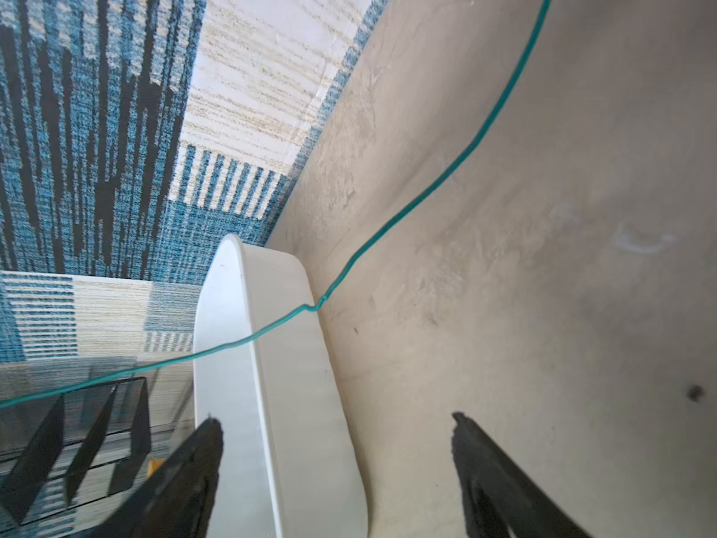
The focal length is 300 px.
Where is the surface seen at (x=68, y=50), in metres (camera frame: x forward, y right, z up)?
(0.198, -0.206, 0.145)

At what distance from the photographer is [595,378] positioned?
0.369 ft

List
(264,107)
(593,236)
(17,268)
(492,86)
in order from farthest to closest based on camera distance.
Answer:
(17,268) → (264,107) → (492,86) → (593,236)

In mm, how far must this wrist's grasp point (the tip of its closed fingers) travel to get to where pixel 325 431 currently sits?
103

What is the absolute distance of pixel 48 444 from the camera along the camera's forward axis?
485 mm

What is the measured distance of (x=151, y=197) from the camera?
302 mm

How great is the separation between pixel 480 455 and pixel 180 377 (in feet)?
2.30

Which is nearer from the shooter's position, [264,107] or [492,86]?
[492,86]

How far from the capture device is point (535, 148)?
0.13 meters

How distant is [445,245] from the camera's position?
0.16 metres

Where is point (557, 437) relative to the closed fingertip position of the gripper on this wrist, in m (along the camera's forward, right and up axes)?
(0.025, 0.082, -0.010)

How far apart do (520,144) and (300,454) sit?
7.16 inches

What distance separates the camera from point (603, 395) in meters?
0.11

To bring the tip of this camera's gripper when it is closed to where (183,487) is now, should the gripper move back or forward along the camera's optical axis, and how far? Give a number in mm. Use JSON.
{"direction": "back", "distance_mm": 24}

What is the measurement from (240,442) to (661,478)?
297 millimetres

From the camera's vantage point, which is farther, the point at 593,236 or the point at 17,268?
the point at 17,268

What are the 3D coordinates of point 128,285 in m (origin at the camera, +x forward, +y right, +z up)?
(0.384, -0.310, -0.021)

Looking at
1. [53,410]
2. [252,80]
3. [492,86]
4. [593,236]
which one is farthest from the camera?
[53,410]

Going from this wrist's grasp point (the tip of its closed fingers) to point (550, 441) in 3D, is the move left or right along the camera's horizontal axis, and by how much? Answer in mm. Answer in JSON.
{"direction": "right", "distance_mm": 80}

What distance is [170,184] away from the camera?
29.8 cm

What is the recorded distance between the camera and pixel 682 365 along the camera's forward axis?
9.7cm

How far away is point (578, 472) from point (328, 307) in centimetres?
16.6

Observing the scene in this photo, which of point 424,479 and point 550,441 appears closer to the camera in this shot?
point 550,441

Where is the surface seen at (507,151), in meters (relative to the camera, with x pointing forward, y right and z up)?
(0.141, 0.067, 0.050)

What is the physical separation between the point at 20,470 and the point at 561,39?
71.4 centimetres

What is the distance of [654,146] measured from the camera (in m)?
0.10

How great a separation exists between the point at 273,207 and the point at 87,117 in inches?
7.22
